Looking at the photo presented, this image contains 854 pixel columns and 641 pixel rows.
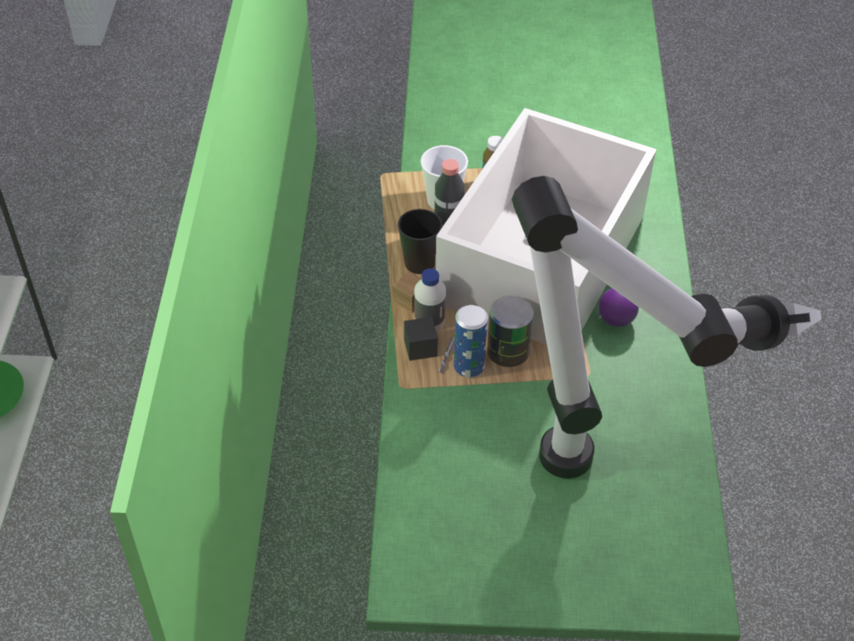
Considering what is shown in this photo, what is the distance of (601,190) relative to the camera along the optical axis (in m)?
2.38

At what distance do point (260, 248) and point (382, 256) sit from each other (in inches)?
29.78

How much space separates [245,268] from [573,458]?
0.85 m

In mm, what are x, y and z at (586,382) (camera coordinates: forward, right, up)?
(1857, 237, -92)

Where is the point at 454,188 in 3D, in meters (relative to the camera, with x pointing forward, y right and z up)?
(2.253, 0.049, 0.238)

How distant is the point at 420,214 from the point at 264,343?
0.67 metres

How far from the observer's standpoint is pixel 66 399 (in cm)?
305.9

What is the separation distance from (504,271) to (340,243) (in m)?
1.38

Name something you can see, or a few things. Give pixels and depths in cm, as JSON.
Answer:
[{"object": "can", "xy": [470, 341], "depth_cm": 205.8}, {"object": "ball", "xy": [617, 309], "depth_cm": 216.5}]

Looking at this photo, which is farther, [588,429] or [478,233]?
[478,233]

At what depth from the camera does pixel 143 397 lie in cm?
173.8

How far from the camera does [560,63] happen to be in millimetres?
2715

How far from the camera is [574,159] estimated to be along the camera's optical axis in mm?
2360

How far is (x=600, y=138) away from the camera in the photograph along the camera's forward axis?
2296mm

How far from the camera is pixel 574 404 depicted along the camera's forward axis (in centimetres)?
187.8

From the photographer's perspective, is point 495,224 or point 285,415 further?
point 285,415

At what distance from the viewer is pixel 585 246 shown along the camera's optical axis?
158.5 centimetres

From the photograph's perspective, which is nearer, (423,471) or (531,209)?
(531,209)
